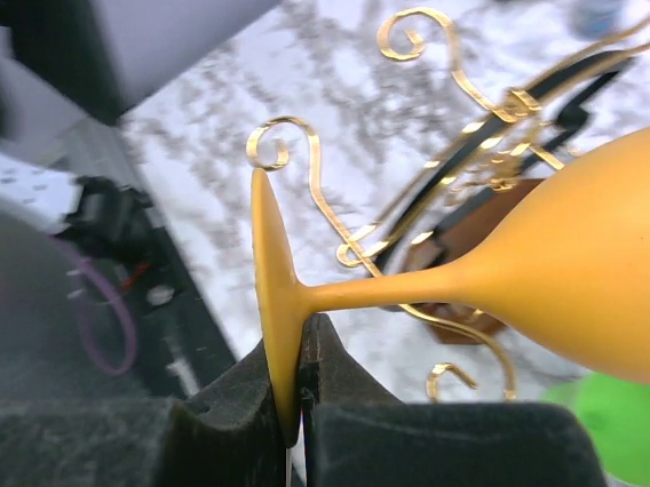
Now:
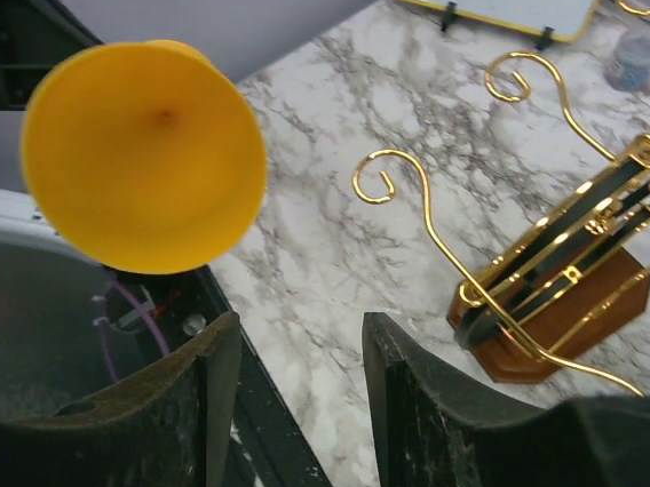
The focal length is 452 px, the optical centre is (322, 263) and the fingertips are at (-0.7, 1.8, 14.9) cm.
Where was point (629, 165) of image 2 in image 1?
[493, 121]
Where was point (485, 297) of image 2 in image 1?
[360, 259]
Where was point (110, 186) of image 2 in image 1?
out of view
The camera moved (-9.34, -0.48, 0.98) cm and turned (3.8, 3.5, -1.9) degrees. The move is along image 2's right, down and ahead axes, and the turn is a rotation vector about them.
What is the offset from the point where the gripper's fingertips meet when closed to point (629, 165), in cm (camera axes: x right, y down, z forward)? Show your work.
Same point in image 1: (493, 121)
Lens distortion: small
Corrected for the turn = (493, 121) rotated by (-3.8, -3.5, 1.9) degrees = (463, 161)
Disparity in x = 463 - 629 = -166 px
Pixels from centre = 463 - 322 = 141 px
Depth = (focal length · move right - pixels from centre · move ahead) / disparity = (452 · (-9.34) - 141 · 0.98) / (-166) = (-4221.68 - 138.18) / (-166) = -4359.86 / (-166) = 26.3 cm
Right of the camera ≈ 18.2 cm
Down from the camera ≈ -5.8 cm
Offset = (right, down, depth) - fingertips = (18.2, -5.8, 26.3) - (-0.7, 1.8, 14.9) = (18.9, -7.6, 11.4) cm
If I closed now, would that point be between the fingertips? no
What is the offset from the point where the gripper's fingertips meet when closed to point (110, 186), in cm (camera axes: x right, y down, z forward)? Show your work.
Same point in image 1: out of view, so can't triangulate
Estimated depth ≈ 17.3 cm
Right of the camera = (x - centre x) · depth / focal length = (110 - 322) · 17.3 / 452 = -8.1 cm
Down from the camera = (y - centre y) · depth / focal length = (186 - 263) · 17.3 / 452 = -2.9 cm
Offset = (right, down, depth) - fingertips = (-8.1, -2.9, 17.3) - (-0.7, 1.8, 14.9) = (-7.4, -4.7, 2.4) cm
If I closed now, would that point be between the fingertips? no
